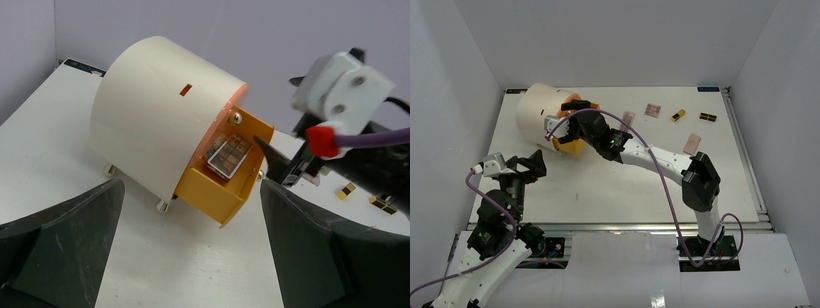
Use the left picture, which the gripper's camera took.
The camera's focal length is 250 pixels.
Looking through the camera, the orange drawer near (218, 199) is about 35.3 cm away.
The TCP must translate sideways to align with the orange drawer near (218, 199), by 3.0 cm right.
